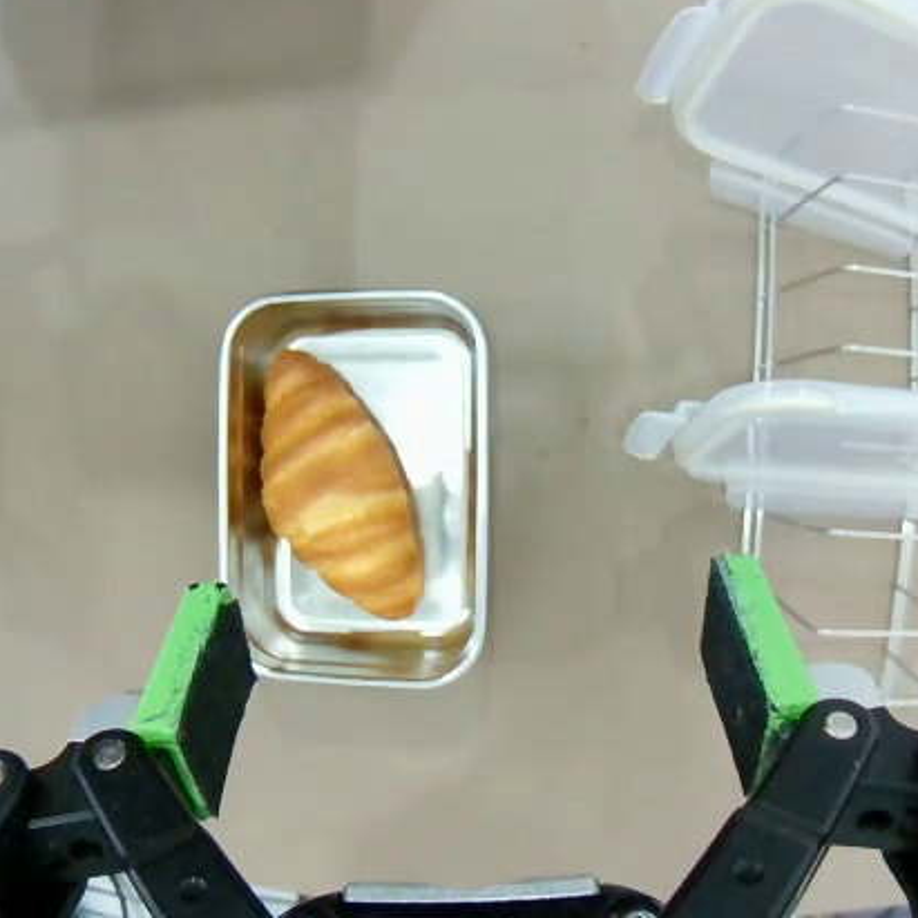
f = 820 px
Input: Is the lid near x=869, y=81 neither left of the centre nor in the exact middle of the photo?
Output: Yes.
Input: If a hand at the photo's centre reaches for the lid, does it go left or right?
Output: Right.
